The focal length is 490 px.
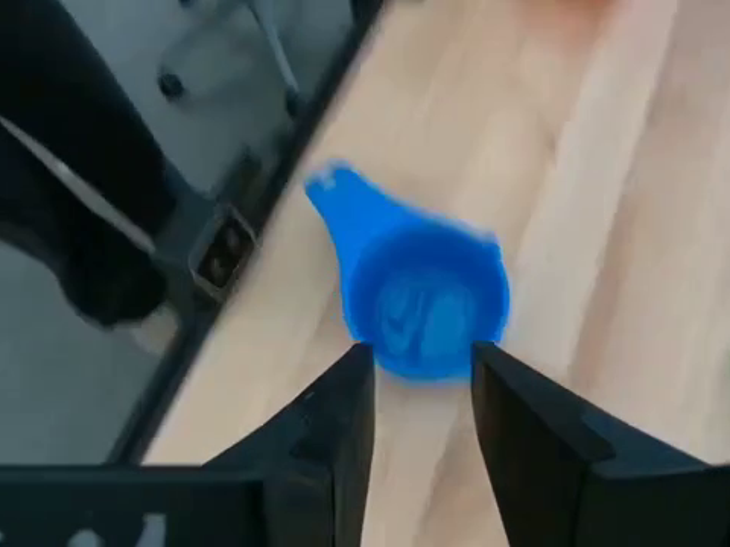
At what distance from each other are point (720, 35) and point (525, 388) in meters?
0.373

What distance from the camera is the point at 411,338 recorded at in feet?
0.903

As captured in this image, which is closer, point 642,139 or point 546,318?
point 546,318

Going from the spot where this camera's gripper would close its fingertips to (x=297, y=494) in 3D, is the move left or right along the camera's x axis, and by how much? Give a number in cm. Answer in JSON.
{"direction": "left", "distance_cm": 2.0}

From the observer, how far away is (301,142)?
1.094 ft

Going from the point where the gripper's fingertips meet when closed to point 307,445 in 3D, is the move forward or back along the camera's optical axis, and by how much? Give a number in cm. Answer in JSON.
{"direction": "back", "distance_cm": 4.7}

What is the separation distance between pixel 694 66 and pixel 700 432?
23.8cm

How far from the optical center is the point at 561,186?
0.300 metres

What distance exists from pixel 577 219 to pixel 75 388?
124.2 centimetres

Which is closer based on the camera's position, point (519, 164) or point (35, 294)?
point (519, 164)

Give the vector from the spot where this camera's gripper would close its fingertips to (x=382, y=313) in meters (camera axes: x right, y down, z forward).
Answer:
(-0.004, 0.003, 0.171)

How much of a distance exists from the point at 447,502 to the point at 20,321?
135.7cm

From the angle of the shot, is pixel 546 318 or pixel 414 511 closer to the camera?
pixel 414 511

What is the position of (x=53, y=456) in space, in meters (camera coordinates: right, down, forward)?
(-0.712, 0.420, 1.135)

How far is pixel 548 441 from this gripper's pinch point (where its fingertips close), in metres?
0.043

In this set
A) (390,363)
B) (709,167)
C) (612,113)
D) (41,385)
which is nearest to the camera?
(390,363)

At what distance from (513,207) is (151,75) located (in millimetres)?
1486

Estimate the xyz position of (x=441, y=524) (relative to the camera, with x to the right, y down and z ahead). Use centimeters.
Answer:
(3.8, 12.6, 24.3)

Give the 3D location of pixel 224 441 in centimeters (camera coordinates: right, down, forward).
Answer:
(-7.7, 9.2, 27.0)

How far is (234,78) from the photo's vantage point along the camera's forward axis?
1442 millimetres

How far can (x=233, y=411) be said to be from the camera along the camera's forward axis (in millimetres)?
275

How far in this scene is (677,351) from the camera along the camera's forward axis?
0.846 feet

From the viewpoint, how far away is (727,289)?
266 mm

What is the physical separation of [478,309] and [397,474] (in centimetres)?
9.7

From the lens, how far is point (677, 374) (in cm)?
25.4

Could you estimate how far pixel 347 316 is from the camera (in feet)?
0.769

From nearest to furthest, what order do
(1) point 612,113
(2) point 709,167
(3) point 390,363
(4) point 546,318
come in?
1. (3) point 390,363
2. (4) point 546,318
3. (2) point 709,167
4. (1) point 612,113
